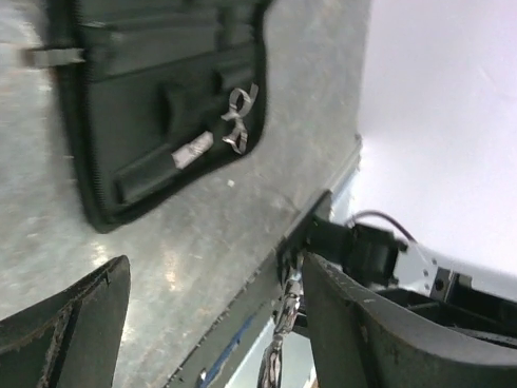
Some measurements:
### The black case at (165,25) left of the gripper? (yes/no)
yes

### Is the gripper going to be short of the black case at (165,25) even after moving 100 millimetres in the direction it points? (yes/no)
yes

